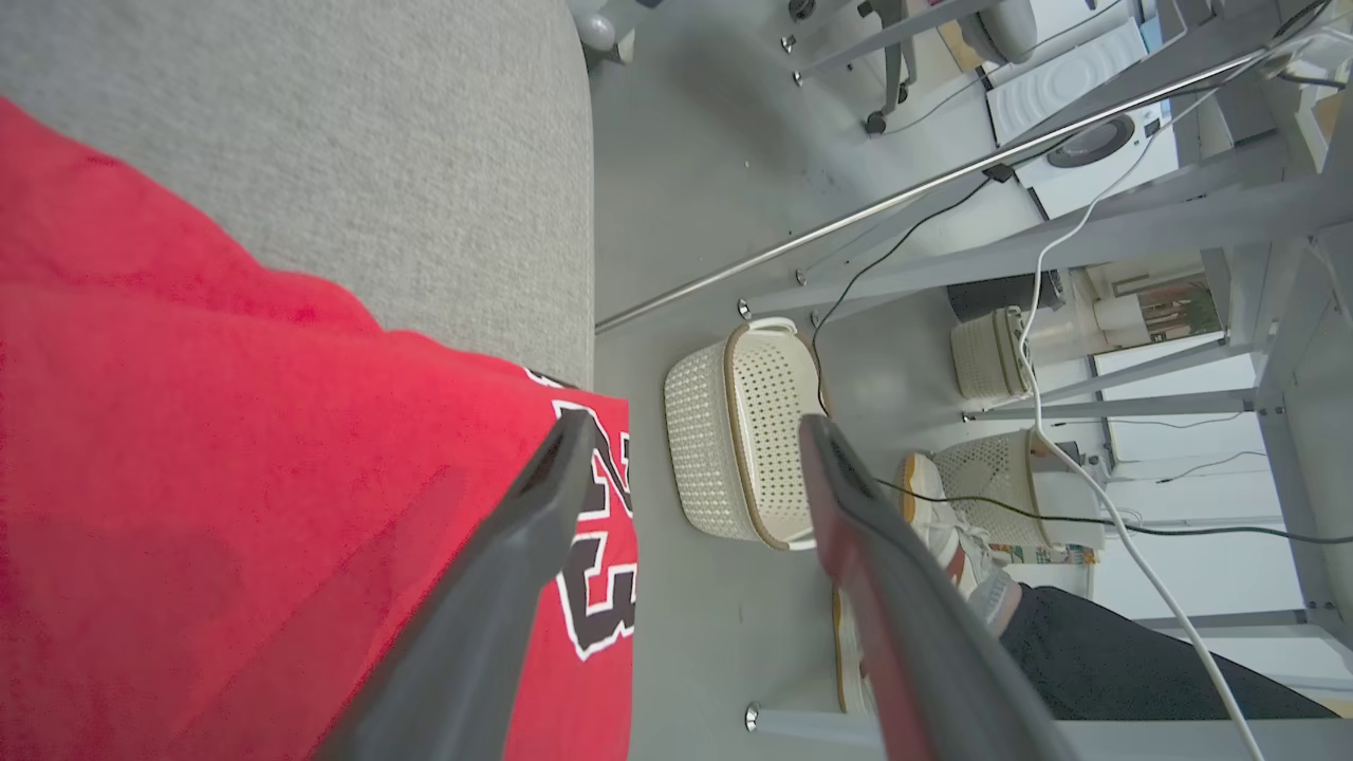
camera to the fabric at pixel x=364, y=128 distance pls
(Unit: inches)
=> about 6.9 inches
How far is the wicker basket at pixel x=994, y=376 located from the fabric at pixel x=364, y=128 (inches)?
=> about 82.2 inches
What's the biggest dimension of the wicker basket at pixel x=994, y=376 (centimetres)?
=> about 30.8 centimetres
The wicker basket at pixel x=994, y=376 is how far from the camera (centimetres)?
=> about 184.6 centimetres
